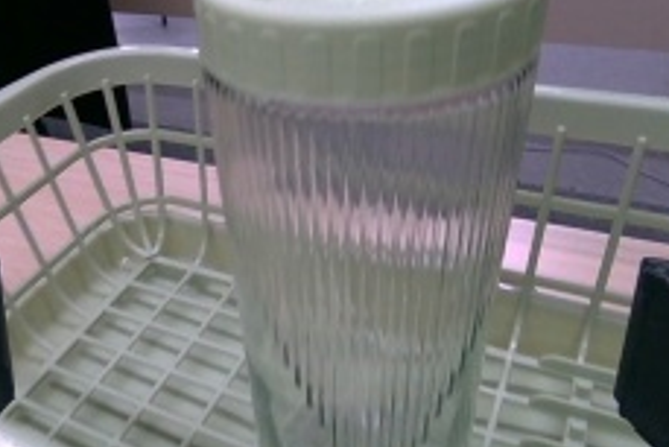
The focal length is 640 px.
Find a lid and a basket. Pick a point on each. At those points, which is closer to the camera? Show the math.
Lid: at (381, 13), depth ≈ 11.7 cm
Basket: at (106, 398), depth ≈ 31.2 cm
Depths: 11.7 < 31.2
Closer to the camera: lid
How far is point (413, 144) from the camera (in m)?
0.13
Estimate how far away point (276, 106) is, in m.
0.13
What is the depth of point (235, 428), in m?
0.29
